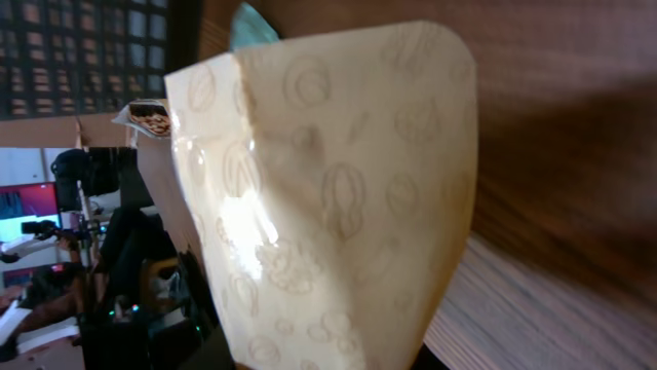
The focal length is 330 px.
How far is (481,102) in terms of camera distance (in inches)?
6.27

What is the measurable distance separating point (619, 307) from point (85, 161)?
4.360 metres

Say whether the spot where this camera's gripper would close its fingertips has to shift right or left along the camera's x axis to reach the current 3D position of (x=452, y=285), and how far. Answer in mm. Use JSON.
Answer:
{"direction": "right", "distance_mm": 70}

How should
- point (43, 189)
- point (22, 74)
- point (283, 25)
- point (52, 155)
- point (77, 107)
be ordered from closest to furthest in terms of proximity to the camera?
point (283, 25) < point (22, 74) < point (77, 107) < point (43, 189) < point (52, 155)

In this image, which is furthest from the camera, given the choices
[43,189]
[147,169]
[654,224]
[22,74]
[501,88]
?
[43,189]

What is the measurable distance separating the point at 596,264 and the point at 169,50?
1.506 ft

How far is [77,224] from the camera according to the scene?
2.550 m

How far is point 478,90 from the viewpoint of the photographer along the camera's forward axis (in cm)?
15.9

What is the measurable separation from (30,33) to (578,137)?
1.493ft

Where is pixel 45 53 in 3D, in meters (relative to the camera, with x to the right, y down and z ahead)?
(-0.289, -0.134, 0.340)

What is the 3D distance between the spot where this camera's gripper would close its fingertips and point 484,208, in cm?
10.7

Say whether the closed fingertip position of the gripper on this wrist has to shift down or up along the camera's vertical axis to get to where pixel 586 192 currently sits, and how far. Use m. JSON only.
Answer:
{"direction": "up", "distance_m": 0.031}

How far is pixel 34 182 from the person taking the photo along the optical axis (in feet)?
9.366

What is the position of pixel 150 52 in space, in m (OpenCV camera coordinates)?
(-0.212, -0.158, 0.400)

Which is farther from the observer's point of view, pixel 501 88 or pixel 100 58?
pixel 100 58

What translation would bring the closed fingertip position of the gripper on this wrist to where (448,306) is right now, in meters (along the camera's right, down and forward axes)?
(0.069, 0.034, 0.090)

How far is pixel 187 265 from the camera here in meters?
0.546

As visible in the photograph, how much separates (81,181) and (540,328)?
4.128 metres

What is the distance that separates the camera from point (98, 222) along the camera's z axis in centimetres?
238.9

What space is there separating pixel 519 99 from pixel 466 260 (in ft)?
0.273

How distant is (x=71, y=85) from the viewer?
37.0 centimetres

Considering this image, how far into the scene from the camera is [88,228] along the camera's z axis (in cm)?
226.8

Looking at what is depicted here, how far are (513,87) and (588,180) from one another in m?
0.049

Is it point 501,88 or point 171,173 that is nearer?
point 501,88

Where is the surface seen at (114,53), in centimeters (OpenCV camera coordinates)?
(-24.1, -14.8, 37.7)

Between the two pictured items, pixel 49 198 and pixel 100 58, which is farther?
pixel 49 198

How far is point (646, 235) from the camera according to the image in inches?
4.68
